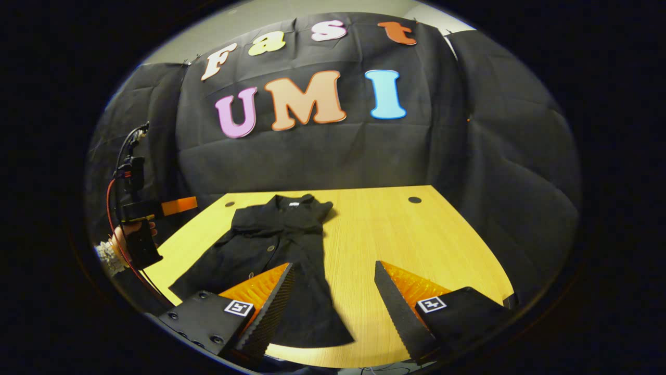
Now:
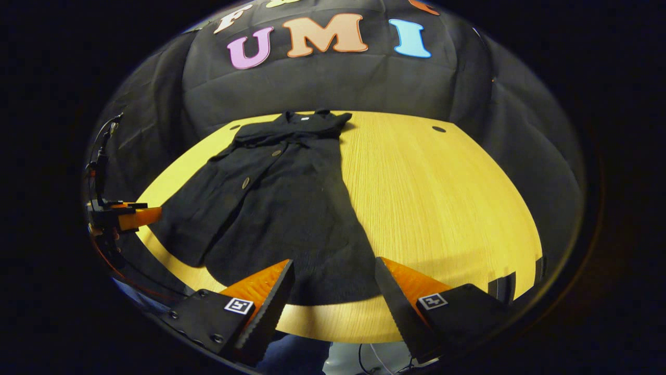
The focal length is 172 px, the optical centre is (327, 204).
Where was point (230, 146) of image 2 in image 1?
[229, 232]
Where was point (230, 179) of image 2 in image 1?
[237, 269]
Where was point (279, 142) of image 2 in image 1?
[272, 236]
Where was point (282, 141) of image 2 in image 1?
[274, 235]
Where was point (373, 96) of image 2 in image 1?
[353, 171]
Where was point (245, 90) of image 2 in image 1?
[237, 163]
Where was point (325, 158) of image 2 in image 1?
[310, 260]
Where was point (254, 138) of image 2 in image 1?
[250, 229]
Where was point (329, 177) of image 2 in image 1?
[313, 278]
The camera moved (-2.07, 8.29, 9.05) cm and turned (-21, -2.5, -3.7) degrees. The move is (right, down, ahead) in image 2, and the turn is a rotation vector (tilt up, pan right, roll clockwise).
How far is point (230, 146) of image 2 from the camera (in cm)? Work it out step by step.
Match in image 1: (229, 232)
Lens distortion: too large to triangulate
Depth ≈ 38.8 cm
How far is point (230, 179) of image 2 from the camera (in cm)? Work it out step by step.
Match in image 1: (237, 269)
Lens distortion: too large to triangulate
Depth ≈ 28.2 cm
